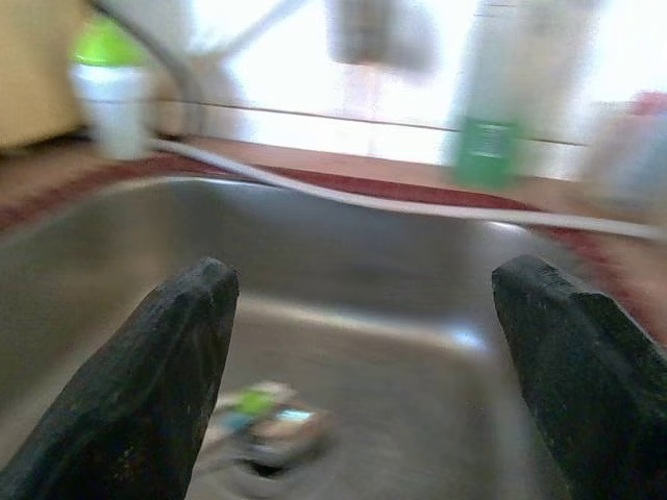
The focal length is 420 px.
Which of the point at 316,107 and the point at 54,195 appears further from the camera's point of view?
the point at 316,107

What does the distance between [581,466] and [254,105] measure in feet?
1.438

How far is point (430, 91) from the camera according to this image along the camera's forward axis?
407 millimetres

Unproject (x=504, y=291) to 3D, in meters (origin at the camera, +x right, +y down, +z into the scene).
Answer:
(0.039, 0.010, 0.096)

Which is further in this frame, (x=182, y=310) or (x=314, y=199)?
(x=314, y=199)

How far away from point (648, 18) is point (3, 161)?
55.4 centimetres

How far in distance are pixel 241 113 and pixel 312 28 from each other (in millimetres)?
114

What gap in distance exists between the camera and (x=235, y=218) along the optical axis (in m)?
0.401

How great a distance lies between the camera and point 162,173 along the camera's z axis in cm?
39.1

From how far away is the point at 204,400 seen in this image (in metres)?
0.078

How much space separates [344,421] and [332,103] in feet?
0.995

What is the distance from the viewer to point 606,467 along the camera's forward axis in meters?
0.063

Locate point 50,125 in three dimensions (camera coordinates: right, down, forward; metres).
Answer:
(-0.258, -0.109, 0.379)

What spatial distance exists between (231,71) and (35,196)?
0.219 metres

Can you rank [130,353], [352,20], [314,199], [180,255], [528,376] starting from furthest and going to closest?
[180,255], [314,199], [352,20], [528,376], [130,353]

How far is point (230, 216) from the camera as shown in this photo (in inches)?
15.78

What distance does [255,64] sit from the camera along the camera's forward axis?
0.426 meters

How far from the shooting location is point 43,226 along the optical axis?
312 millimetres

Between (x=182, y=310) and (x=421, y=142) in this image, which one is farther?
(x=421, y=142)

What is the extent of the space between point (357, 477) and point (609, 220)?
275mm

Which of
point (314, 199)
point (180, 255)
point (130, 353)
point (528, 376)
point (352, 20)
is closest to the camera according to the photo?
point (130, 353)

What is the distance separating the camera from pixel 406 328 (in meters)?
0.415

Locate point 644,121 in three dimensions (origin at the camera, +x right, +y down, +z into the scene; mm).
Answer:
(234, -94, 315)
